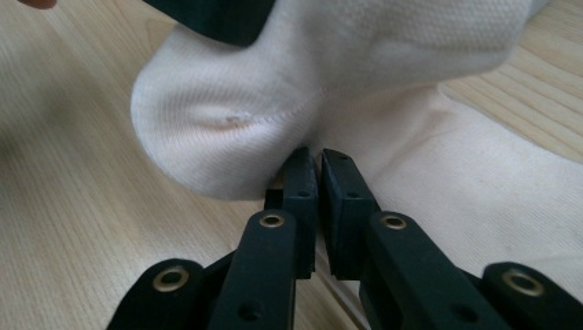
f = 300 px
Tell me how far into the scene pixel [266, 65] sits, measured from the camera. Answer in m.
approximately 0.069 meters

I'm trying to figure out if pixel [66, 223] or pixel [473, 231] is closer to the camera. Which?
pixel [473, 231]

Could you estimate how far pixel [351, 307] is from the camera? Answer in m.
approximately 0.094 meters

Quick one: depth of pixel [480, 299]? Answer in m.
approximately 0.047 meters

